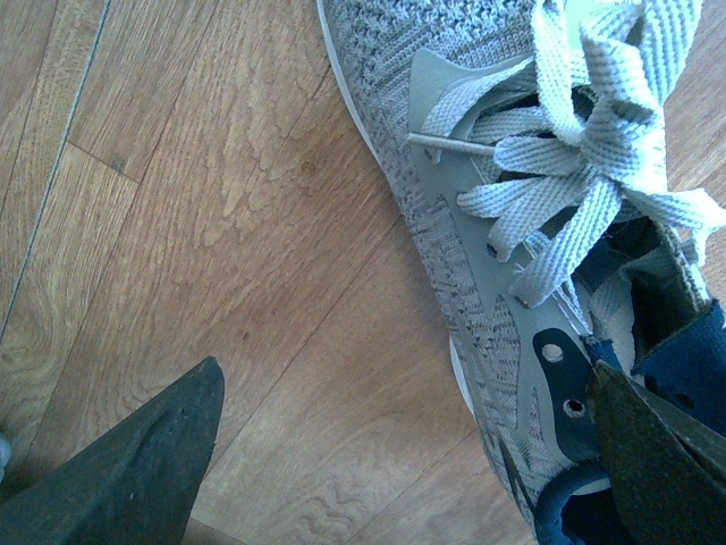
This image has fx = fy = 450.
> I'd like the distance from the camera to the surface at 598,141. Roughly is fine.
0.08 m
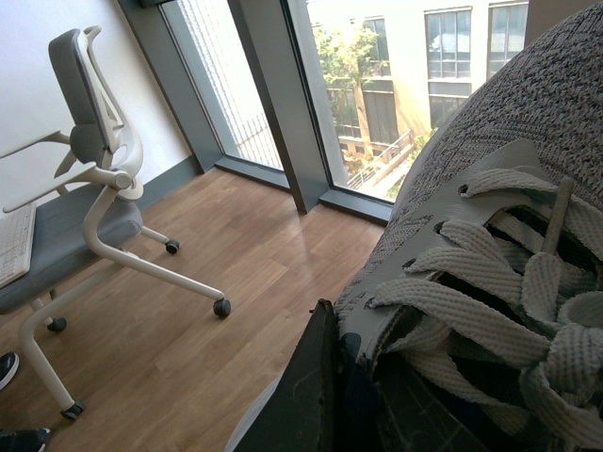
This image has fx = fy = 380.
> I'd like the distance from the camera to the surface at 502,327. Roughly is fine.
0.07 m
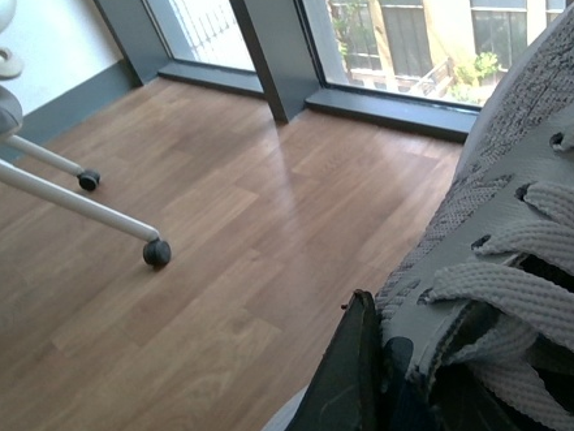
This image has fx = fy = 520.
> I'd like the distance from the camera to the surface at 98,301. Roughly is fine.
1.05 m
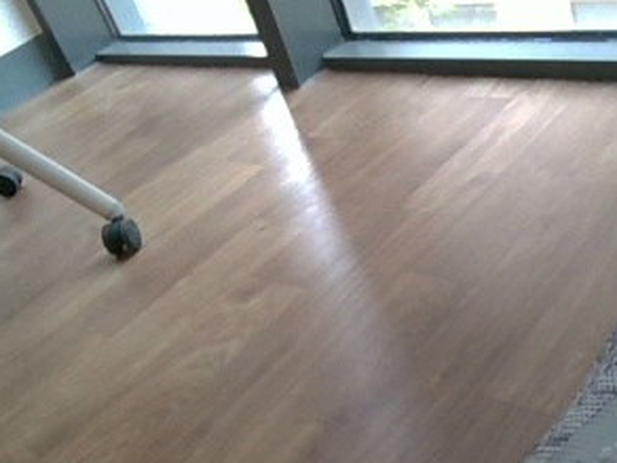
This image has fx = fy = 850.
> I'd like the distance from the camera to the surface at 3,271. Roughly is fine.
1.53 m
